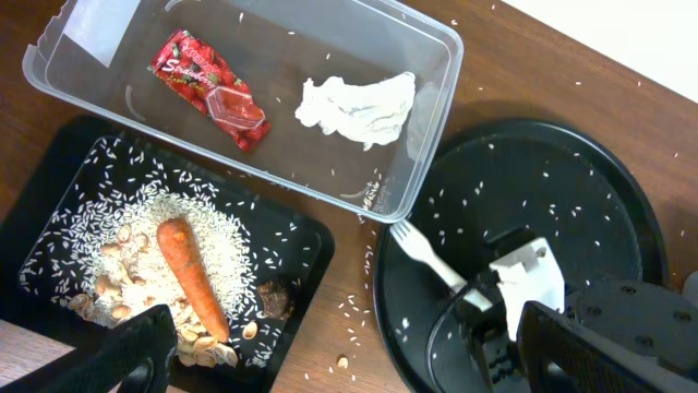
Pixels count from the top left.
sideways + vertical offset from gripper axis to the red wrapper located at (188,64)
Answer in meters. left by 0.168 meters and up by 0.035 meters
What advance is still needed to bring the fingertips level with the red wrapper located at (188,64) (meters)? about 0.314 meters
